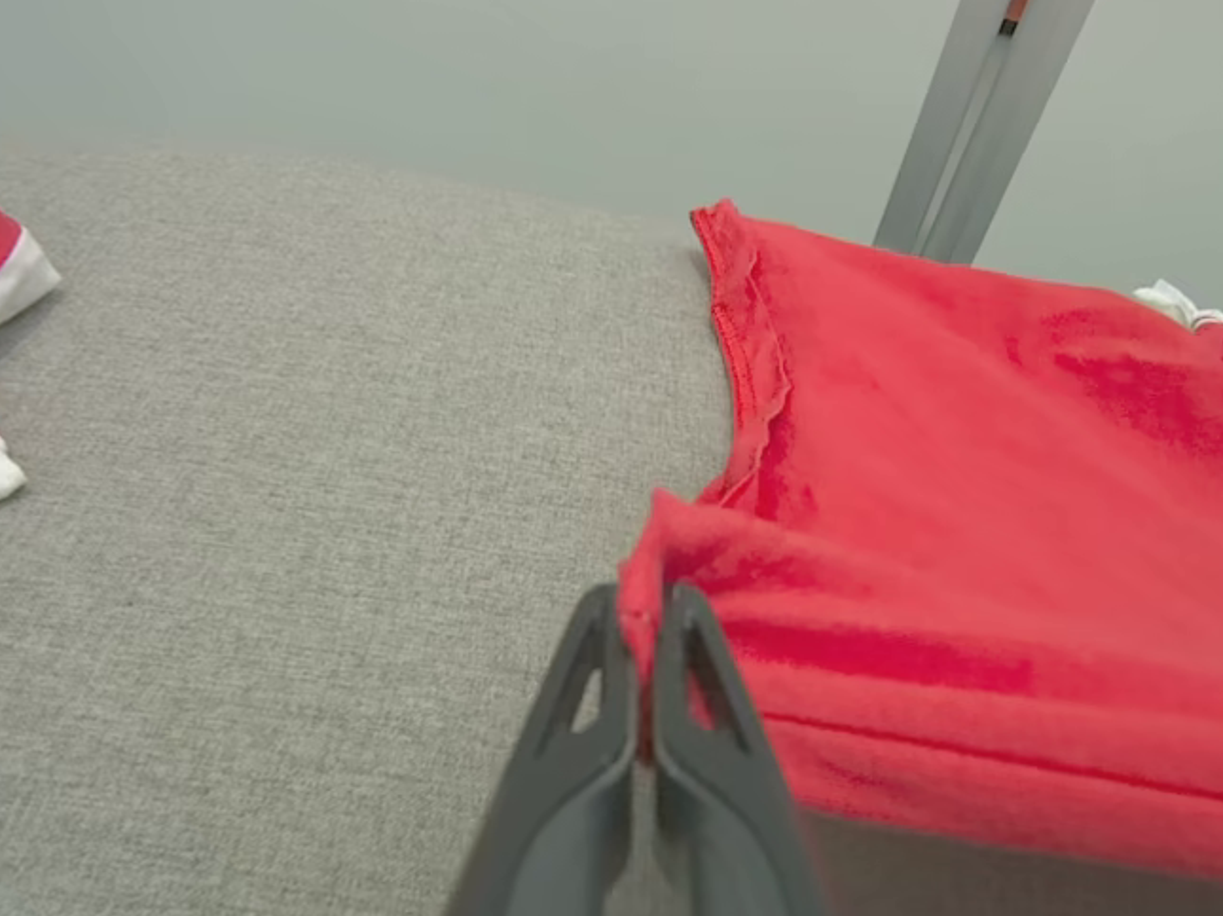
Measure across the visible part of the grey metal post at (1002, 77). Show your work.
Real span ≈ 8.0 cm
Opposite edges: (940, 49), (1049, 98)
Span in the image = √((1049 − 940)² + (98 − 49)²) = 120 px
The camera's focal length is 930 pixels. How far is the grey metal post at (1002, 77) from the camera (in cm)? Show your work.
Depth = focal length × real span ÷ span in the image = 930 × 8.0 ÷ 120 = 62.0 cm
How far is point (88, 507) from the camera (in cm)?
22.0
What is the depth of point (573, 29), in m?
0.608
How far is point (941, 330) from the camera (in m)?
0.312
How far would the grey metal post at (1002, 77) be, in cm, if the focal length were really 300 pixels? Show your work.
Depth = focal length × real span ÷ span in the image = 300 × 8.0 ÷ 120 = 20.0 cm
